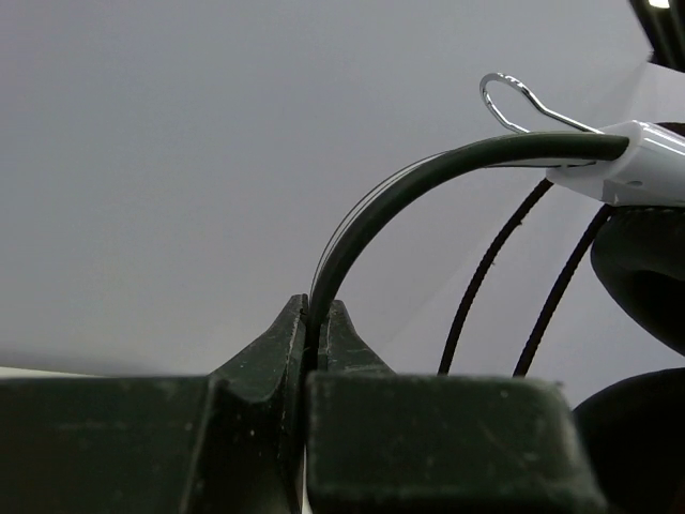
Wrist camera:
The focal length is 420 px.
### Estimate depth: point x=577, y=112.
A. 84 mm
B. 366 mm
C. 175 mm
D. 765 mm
D. 765 mm

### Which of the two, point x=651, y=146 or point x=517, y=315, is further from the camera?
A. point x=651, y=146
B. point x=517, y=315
B. point x=517, y=315

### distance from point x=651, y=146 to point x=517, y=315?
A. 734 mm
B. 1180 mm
A. 734 mm

